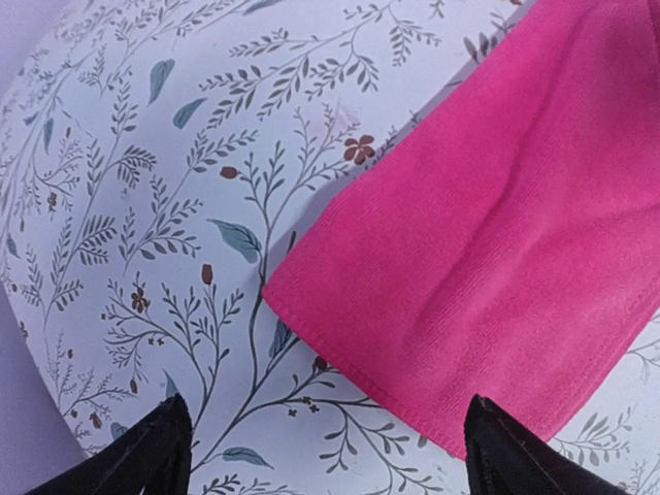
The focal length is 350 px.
Of the pair the pink towel located at (495, 237) and the spot at (42, 231), the one farther out is the spot at (42, 231).
The range from the camera to the spot at (502, 258) is 13.2 cm.
From the viewpoint of this photo, the spot at (361, 307) is 14.0 cm away.
From the viewpoint of this photo, the spot at (393, 262) is 13.9 cm away.
The spot at (585, 90) has a depth from the camera of 12.7 cm.
Straight-line distance, the pink towel located at (495, 237) to the spot at (502, 258): 0.9 cm.
Between the spot at (292, 264) and the spot at (585, 90), the distance is 16.2 cm.
Relative to the camera, the spot at (286, 331) sits at a depth of 15.3 cm.
